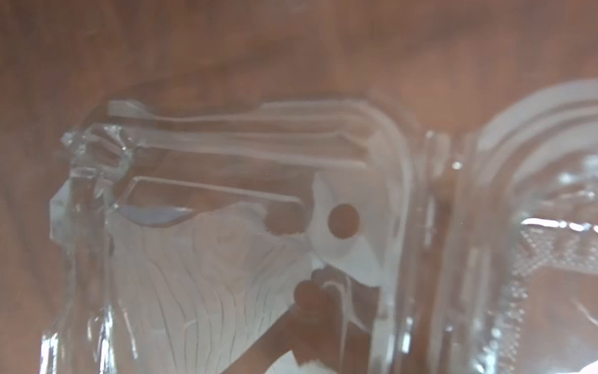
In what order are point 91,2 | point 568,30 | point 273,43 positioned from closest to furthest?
point 568,30 → point 273,43 → point 91,2

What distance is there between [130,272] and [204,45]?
8.2 centimetres

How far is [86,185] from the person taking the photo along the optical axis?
14.0cm

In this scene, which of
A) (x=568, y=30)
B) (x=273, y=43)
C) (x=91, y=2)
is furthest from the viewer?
(x=91, y=2)

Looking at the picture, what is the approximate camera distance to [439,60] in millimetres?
100

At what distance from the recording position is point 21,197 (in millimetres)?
150

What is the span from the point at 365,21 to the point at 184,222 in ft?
0.284

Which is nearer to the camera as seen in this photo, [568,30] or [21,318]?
[568,30]

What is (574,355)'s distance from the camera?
0.086 metres

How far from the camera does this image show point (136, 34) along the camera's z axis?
0.132m

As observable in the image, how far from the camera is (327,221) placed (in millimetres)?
109

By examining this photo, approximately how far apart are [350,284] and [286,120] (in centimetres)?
5.3

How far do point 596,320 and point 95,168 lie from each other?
0.563 feet

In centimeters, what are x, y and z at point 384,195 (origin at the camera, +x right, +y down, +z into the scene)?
(2.7, 0.3, 10.4)

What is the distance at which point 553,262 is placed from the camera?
0.088 metres

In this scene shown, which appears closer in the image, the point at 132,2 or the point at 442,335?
the point at 442,335

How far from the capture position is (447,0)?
99 mm

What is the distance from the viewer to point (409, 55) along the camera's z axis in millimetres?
102

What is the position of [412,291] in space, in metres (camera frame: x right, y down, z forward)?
(0.035, 0.030, 0.100)

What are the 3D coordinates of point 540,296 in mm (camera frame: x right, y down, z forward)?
(69, 29, 89)

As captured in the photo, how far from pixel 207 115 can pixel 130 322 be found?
0.079 metres

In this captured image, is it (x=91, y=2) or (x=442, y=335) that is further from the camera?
(x=91, y=2)

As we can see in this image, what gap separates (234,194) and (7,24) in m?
0.114
